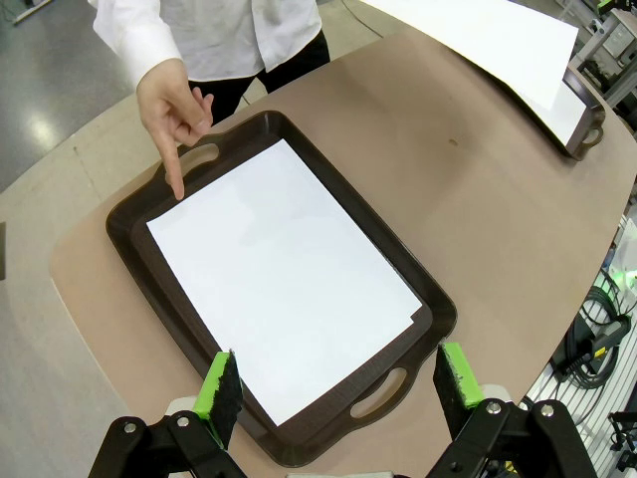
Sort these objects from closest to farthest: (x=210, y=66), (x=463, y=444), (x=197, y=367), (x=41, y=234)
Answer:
(x=463, y=444) → (x=197, y=367) → (x=210, y=66) → (x=41, y=234)

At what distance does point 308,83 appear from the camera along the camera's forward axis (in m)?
0.531

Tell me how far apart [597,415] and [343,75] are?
0.901 meters

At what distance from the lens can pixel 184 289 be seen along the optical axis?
16.32 inches

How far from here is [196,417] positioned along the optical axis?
0.310ft

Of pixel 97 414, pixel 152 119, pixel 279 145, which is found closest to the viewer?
pixel 152 119

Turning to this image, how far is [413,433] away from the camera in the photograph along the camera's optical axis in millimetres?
410

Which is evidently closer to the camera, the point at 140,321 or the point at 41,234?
the point at 140,321

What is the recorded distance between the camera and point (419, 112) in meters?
0.548

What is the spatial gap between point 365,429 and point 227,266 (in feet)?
0.868

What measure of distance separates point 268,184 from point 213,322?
0.631 ft

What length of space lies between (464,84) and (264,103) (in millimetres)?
377

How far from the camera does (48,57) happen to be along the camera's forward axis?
4.539ft

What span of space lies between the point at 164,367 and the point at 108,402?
0.959 meters

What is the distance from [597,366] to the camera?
0.610 meters

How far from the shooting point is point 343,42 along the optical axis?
172.1 cm

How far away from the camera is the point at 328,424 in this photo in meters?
0.397

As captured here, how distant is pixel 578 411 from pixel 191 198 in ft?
2.803

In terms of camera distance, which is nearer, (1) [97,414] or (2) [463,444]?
(2) [463,444]

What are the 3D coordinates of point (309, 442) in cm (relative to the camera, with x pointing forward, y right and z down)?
(38.7, -1.7, 22.2)

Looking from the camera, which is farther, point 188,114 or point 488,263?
point 488,263

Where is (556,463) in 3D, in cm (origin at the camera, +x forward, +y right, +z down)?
(6.7, 6.0, 5.3)

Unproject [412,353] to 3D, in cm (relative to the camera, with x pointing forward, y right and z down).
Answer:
(43.1, 11.2, 12.2)
